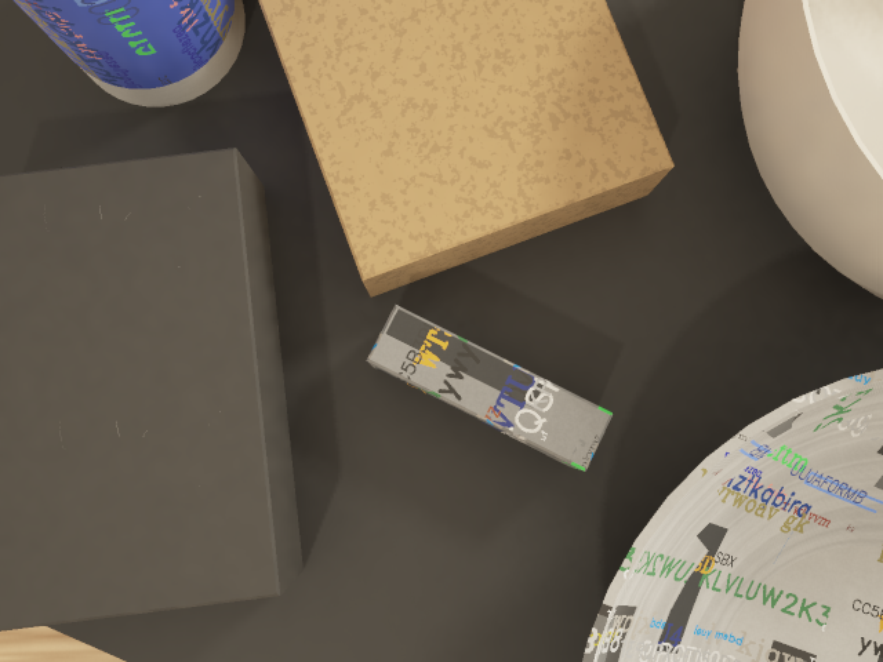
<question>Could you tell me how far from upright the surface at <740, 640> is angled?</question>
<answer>90 deg</answer>
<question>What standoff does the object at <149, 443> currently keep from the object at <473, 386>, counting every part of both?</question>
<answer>0.029 m</answer>
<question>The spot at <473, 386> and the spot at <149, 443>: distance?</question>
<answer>0.090 m</answer>
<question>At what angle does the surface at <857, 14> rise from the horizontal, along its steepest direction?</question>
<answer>0 deg</answer>
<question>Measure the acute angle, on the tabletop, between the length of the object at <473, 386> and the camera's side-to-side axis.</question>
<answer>27 deg</answer>
